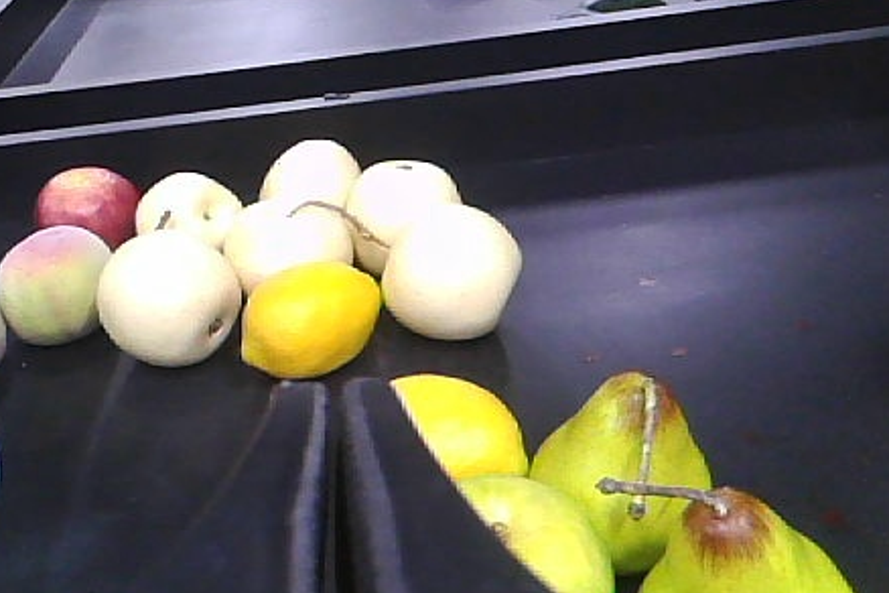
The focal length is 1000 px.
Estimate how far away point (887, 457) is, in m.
0.483
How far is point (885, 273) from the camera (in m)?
0.625
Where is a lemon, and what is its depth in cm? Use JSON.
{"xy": [311, 313], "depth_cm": 57.1}
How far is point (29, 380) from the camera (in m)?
0.634
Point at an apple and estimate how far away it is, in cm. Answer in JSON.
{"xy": [165, 289], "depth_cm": 59.2}
